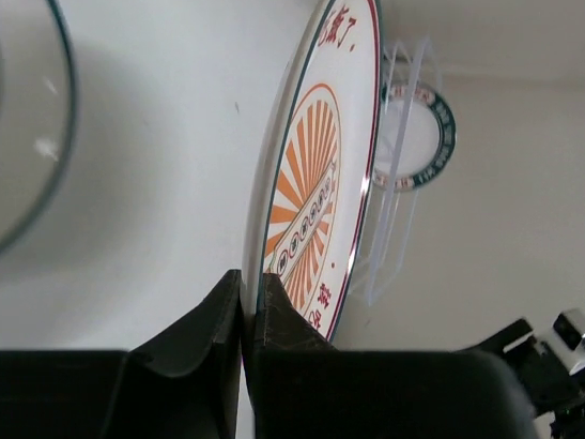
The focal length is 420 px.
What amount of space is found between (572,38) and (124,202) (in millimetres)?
737

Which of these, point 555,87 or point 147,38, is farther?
point 555,87

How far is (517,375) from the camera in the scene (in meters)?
0.580

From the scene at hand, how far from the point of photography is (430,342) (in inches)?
39.85

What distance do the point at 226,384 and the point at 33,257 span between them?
0.681 ft

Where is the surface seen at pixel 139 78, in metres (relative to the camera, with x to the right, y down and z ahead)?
(-0.106, -0.097, 0.287)

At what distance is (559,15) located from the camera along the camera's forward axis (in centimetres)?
63.6

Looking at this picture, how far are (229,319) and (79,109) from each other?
20.9 cm

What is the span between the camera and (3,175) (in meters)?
0.212

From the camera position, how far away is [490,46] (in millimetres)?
769

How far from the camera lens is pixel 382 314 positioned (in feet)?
3.459

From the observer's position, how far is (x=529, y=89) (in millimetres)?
881

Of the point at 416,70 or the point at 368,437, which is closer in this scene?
the point at 368,437

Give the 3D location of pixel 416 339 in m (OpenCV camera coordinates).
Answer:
(0.301, 0.293, 1.027)

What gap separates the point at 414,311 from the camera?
1021 mm

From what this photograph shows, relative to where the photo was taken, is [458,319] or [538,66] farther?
[458,319]

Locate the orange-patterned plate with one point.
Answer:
[310, 177]

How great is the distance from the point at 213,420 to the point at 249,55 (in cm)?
39.5
